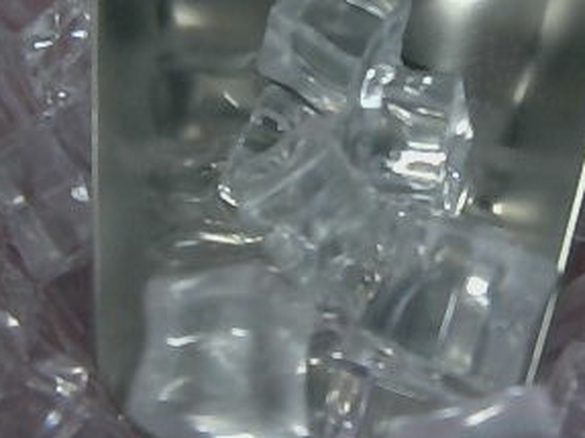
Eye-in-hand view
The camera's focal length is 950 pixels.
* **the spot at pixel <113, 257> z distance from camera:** 161 millimeters
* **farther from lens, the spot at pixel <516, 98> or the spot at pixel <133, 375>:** the spot at pixel <516, 98>
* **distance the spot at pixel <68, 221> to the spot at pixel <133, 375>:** 34 millimeters
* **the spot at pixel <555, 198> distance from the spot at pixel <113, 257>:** 80 millimeters
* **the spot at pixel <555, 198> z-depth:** 174 millimeters
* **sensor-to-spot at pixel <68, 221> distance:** 173 millimeters
